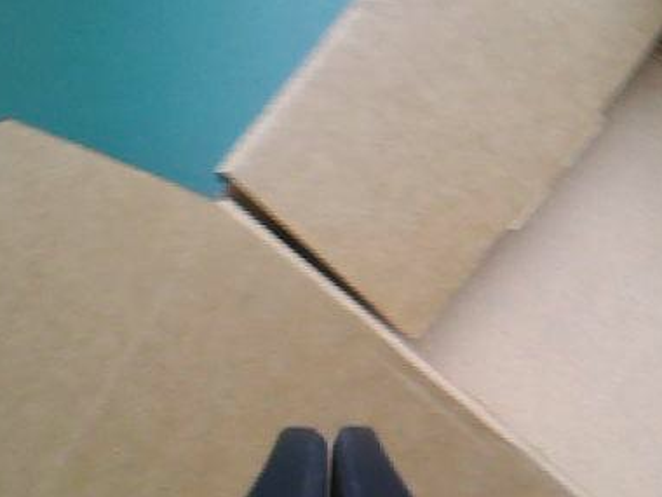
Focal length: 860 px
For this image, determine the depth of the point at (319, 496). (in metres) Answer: approximately 0.099 m
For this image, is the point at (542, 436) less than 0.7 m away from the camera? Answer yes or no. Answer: yes
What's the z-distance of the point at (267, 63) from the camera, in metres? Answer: approximately 0.407 m
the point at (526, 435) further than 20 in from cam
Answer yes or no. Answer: no
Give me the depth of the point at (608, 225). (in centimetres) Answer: approximately 37.3 cm
